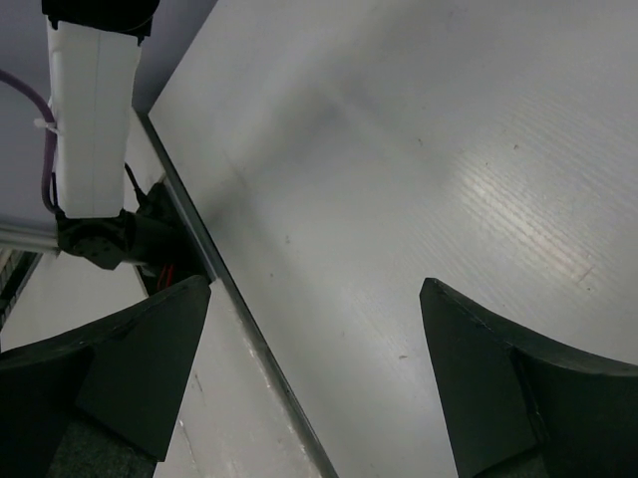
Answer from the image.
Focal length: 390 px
**What is the distance between the camera and pixel (112, 44)? I need it in mm. Roughly is fine. Write numbers in words.**
two hundred seventy millimetres

**What is the distance between the camera and pixel (472, 370)? I need it in mm. Roughly is fine. Write numbers in words.**
ninety-six millimetres

**What is the distance between the camera and pixel (101, 241)? I need it in mm. Roughly is fine. Write numbers in words.**
four hundred ten millimetres

**What is the distance between the camera and pixel (357, 183)? I need it in mm. Roughly is fine. Write numbers in words.**
three hundred sixty-two millimetres

